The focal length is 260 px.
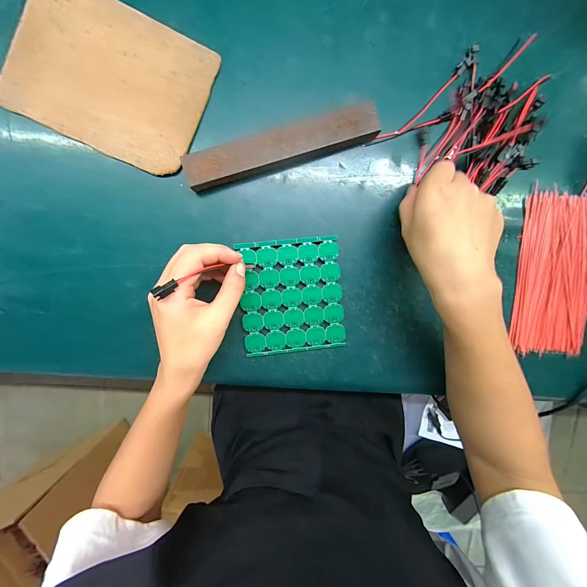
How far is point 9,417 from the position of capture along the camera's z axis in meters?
1.08

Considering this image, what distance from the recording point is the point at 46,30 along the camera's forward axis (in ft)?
0.78

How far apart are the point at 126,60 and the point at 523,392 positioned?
19.04 inches

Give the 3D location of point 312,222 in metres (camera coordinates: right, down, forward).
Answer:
(0.020, -0.076, 0.272)

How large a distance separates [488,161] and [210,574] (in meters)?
0.43

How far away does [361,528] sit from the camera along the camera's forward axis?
21.3cm

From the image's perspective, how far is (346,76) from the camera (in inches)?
10.41

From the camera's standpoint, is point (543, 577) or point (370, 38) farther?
point (370, 38)

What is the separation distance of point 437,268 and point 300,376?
0.18 metres

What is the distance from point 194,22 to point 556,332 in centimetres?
50.9

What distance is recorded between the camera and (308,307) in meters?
0.28

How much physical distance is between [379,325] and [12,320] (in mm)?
390

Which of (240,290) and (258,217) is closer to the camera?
(240,290)

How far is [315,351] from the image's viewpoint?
0.29 metres

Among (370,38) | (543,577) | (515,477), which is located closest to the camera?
(543,577)

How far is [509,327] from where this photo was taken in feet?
1.00

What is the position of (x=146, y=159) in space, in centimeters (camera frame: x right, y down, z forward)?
(-14.4, -13.1, 25.2)

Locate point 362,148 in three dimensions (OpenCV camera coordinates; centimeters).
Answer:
(7.3, -15.3, 27.1)

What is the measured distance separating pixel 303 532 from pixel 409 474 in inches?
24.70

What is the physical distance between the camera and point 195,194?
0.26 m

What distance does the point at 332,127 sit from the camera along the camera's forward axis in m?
0.25

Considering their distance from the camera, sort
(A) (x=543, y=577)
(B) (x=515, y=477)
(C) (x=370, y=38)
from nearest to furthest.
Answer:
(A) (x=543, y=577), (B) (x=515, y=477), (C) (x=370, y=38)
